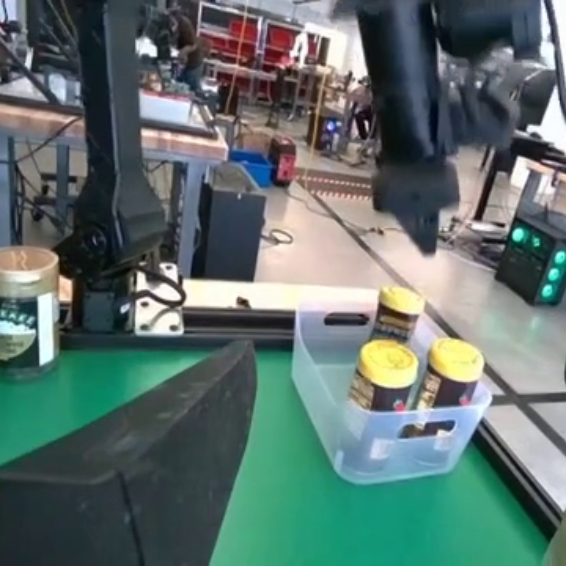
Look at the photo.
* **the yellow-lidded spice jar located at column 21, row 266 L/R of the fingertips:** left
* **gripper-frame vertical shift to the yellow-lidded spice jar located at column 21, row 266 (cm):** 8.8 down
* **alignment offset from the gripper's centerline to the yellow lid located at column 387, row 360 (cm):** 1.4 right, 15.3 down
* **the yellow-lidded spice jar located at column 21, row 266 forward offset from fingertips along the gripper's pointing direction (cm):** 31.8
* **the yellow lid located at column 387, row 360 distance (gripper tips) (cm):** 31.2
